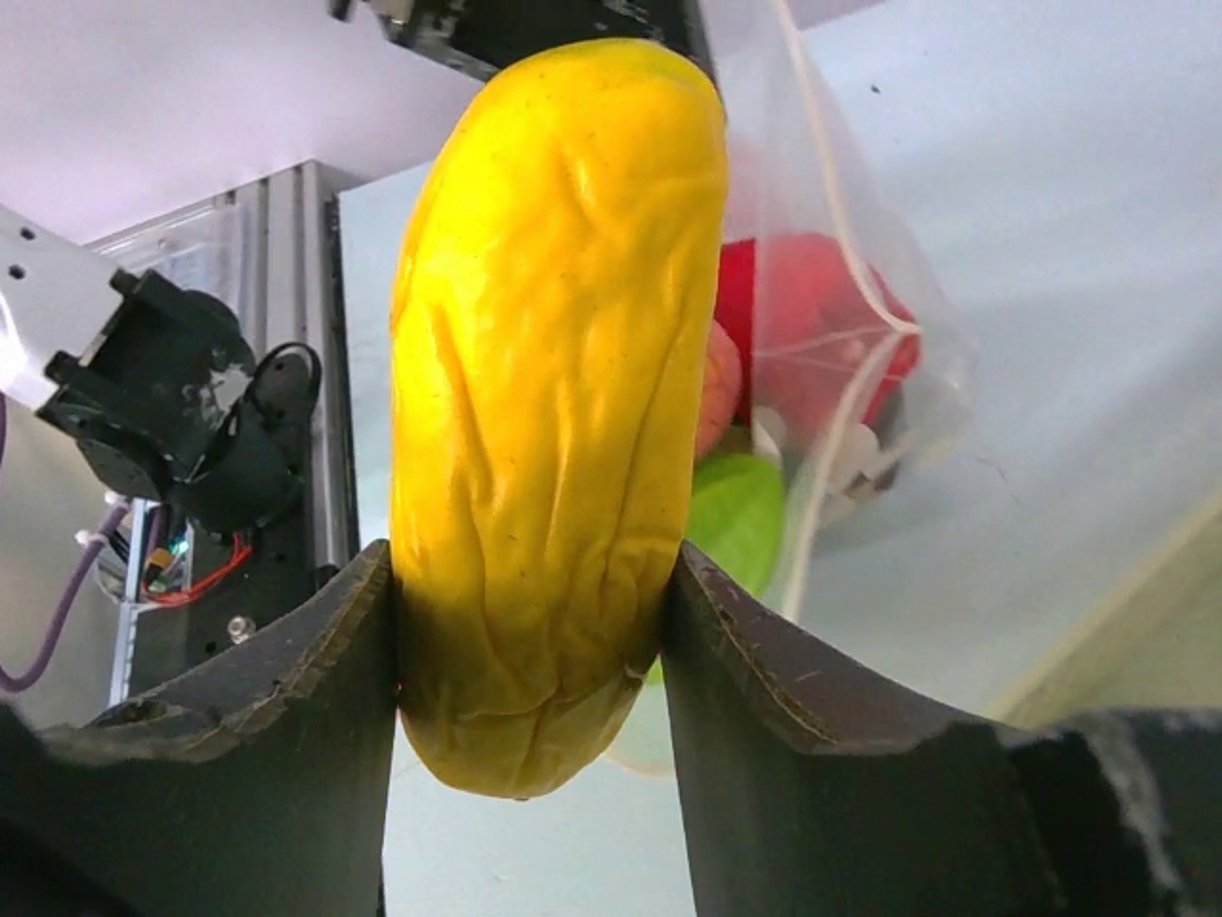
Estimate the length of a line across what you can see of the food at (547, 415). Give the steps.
Real size ≈ 4.3 cm
Opposite edges: (393, 397), (694, 433)
Size in pixels = √((694 - 393)² + (433 - 397)²) = 303 px
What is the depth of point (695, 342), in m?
0.11
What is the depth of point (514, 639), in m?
0.12
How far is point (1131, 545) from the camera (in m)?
0.34
